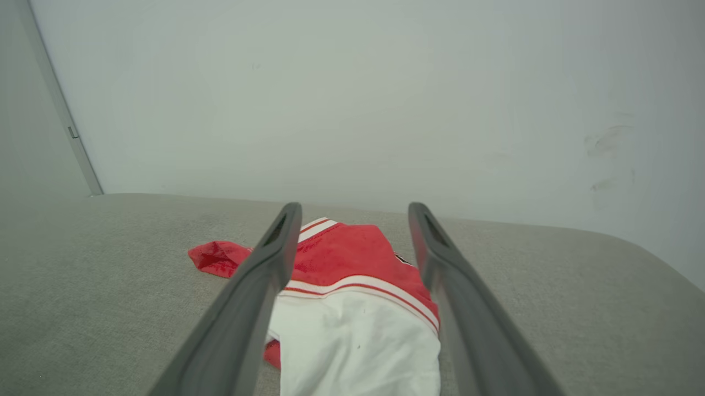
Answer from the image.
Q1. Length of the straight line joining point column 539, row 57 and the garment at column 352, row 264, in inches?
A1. Around 20.6 inches.

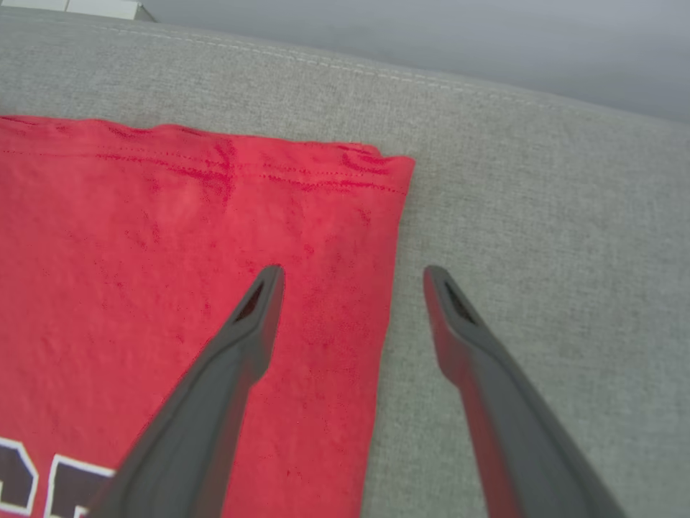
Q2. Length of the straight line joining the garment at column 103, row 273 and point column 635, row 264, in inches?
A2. Around 9.7 inches.

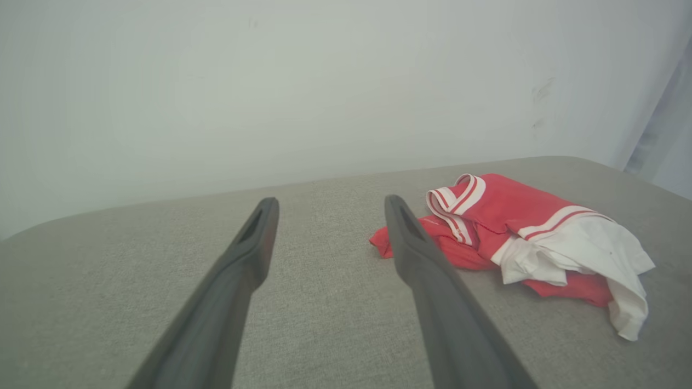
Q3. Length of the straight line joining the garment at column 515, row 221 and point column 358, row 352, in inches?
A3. Around 7.9 inches.

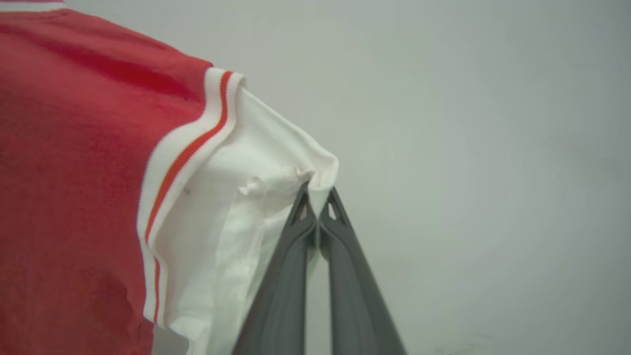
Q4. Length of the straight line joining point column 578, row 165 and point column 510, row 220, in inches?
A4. Around 4.5 inches.

